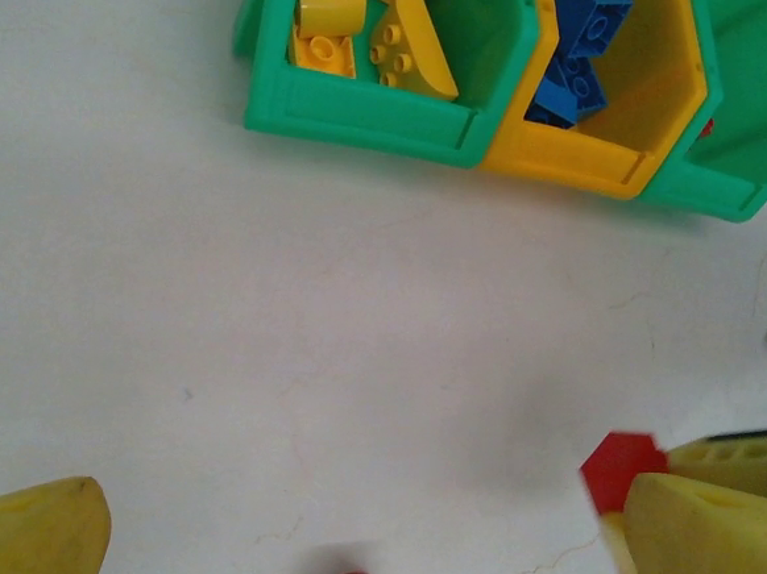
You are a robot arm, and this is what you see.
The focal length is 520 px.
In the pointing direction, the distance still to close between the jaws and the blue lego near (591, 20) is 26.7 cm.
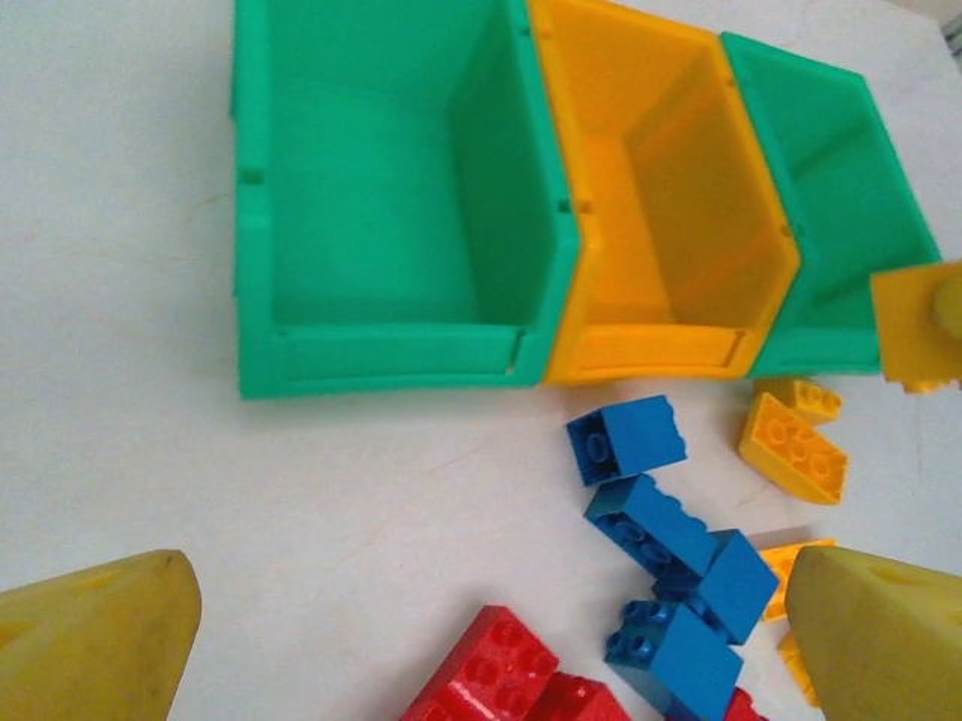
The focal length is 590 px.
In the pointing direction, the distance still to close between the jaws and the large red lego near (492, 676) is 7.3 cm.
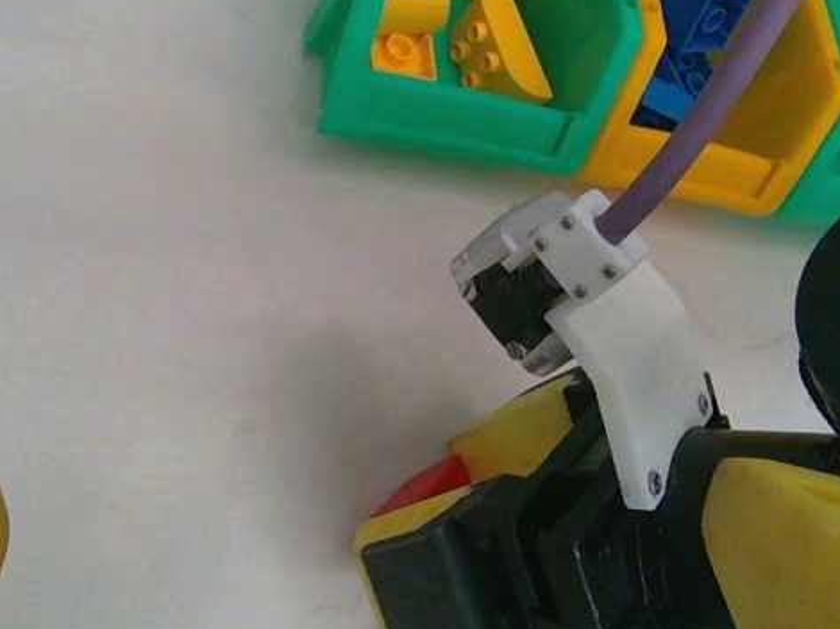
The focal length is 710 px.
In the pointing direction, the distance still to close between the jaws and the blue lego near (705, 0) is 28.3 cm.
